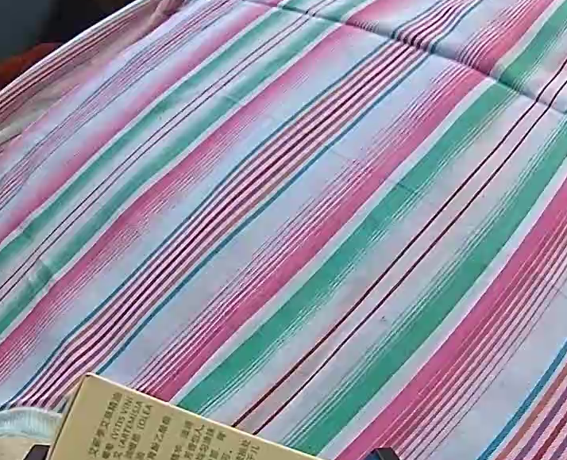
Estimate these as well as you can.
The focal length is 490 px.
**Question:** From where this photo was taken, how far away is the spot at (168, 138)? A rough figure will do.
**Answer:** From where the picture was taken, the spot at (168, 138) is about 30 centimeters away.

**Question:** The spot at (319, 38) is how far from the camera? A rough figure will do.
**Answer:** The spot at (319, 38) is at a depth of 32 centimeters.

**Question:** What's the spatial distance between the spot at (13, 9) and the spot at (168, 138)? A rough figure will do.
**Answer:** The spot at (13, 9) and the spot at (168, 138) are 67 centimeters apart.

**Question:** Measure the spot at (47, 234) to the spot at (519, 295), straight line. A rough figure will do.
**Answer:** The estimated distance from the spot at (519, 295) to the spot at (47, 234) is 27 centimeters.

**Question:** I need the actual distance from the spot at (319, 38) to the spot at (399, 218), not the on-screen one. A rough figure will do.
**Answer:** Measured point to point, the spot at (319, 38) and the spot at (399, 218) are 17 centimeters apart.

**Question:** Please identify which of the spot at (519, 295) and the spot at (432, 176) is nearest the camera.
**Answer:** Of the two, the spot at (519, 295) and the spot at (432, 176), the one nearest the camera is the spot at (519, 295).

